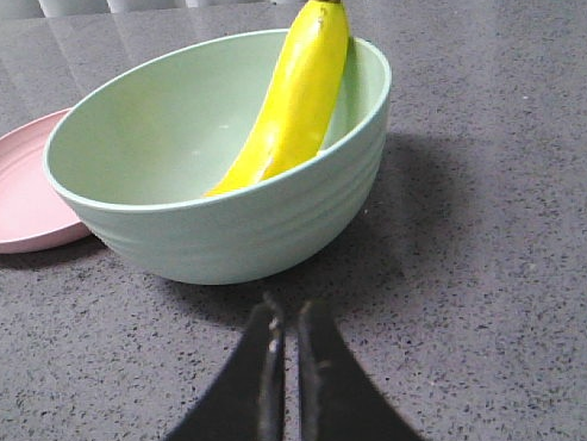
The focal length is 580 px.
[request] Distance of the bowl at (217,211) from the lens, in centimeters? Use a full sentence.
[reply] From where the picture was taken, the bowl at (217,211) is about 25.5 cm away.
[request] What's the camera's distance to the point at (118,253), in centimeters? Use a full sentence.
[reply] Relative to the camera, the point at (118,253) sits at a depth of 30.6 cm.
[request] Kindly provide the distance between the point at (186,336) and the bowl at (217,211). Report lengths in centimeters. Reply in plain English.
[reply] Straight-line distance, the point at (186,336) to the bowl at (217,211): 9.7 cm.
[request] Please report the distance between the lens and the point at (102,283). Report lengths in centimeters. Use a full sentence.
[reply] From the viewpoint of this photo, the point at (102,283) is 37.2 cm away.
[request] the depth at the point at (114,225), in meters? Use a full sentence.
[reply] From the lens, the point at (114,225) is about 0.271 m away.
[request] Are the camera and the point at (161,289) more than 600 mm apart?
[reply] No
